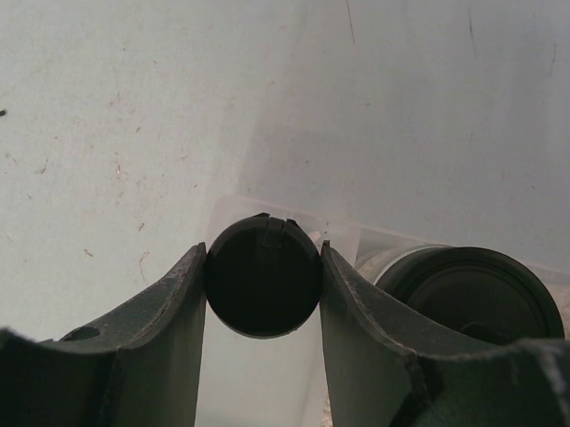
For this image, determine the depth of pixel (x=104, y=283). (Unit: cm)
24.6 cm.

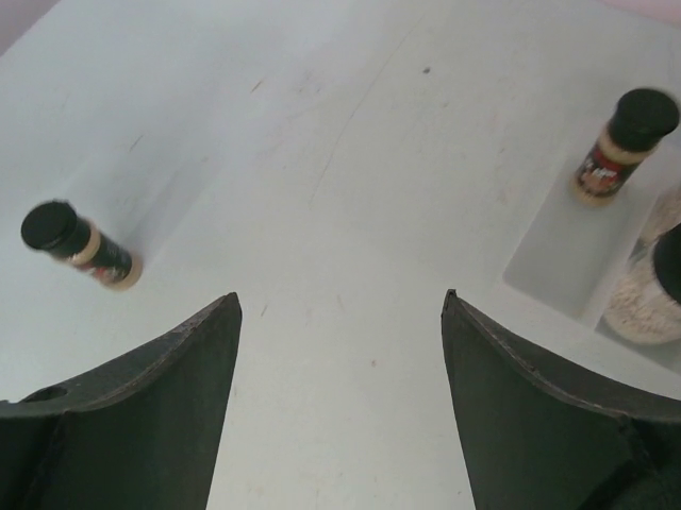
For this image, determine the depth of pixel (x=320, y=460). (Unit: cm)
35.1 cm.

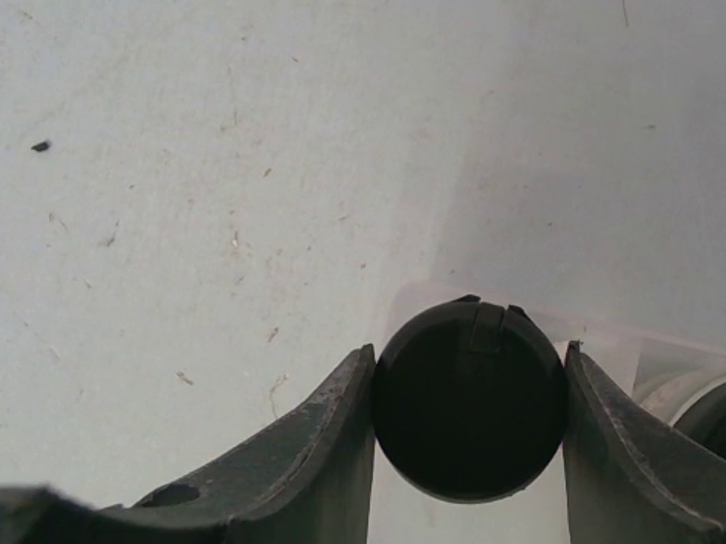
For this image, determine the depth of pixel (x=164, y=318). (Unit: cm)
27.0 cm.

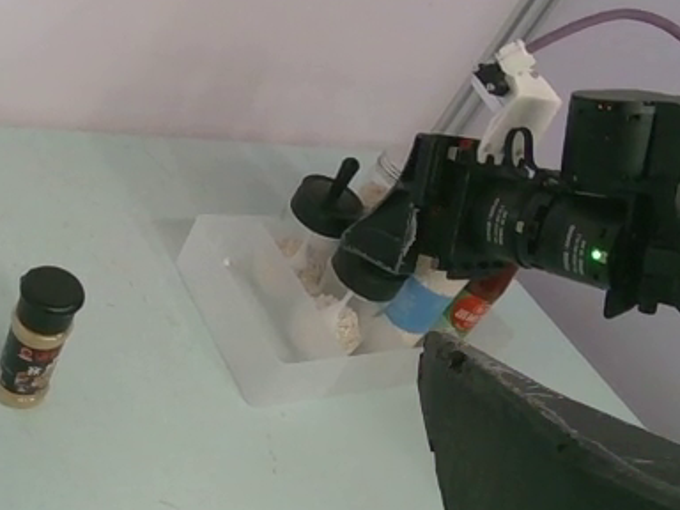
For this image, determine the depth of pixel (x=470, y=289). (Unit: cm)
73.3 cm.

